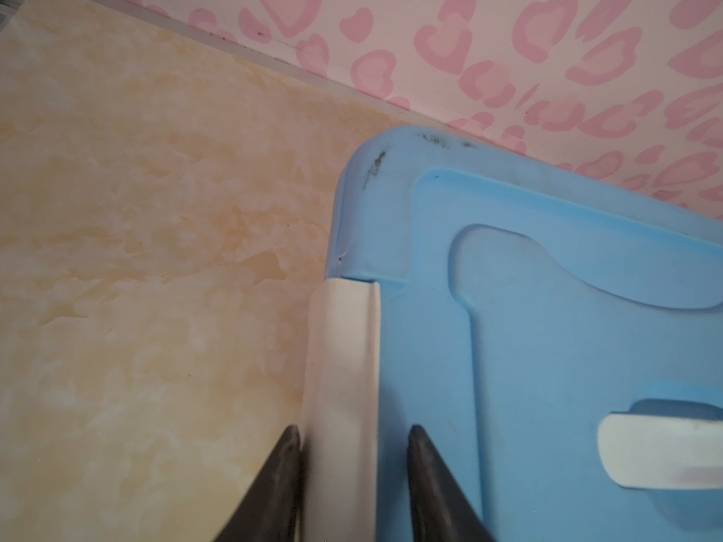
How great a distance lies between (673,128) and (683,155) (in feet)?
0.219

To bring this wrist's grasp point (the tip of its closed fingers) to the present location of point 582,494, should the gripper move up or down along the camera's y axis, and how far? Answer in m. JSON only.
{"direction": "down", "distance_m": 0.028}

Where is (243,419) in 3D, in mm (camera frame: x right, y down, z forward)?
(-93, 109, 237)

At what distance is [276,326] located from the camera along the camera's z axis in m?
0.265

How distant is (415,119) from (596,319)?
34.5cm

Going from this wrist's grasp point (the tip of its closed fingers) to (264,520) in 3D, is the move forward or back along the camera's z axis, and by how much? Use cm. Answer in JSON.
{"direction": "back", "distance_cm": 3.3}

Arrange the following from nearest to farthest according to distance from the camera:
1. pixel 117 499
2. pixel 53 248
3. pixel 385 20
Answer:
pixel 117 499 < pixel 53 248 < pixel 385 20

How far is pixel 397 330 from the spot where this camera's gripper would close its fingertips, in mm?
38

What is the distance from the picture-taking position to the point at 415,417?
0.102m

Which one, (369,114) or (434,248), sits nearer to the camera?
(434,248)

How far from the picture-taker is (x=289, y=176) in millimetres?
312

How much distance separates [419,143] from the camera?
13.6cm

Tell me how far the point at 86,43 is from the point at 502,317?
1.383 feet

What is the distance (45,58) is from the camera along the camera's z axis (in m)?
0.266

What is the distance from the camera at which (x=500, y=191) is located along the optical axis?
14.6 cm

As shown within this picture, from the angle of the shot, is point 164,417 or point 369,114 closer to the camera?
point 164,417

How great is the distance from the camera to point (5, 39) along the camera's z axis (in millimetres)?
259

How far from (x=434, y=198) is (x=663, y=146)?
0.515 metres

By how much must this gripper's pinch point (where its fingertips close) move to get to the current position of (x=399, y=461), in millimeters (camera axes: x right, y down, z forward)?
(15, 5, 2)

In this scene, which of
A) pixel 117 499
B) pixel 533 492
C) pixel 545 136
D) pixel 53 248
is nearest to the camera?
pixel 533 492

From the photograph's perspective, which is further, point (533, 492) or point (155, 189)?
point (155, 189)

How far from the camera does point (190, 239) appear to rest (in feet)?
0.860

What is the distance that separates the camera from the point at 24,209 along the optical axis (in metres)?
0.228

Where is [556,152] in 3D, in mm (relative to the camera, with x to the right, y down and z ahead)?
(293, -167, 466)

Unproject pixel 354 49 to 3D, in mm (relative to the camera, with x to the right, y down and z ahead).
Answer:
(-9, -243, 355)

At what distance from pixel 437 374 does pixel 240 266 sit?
21.3 centimetres

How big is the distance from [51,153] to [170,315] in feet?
0.536
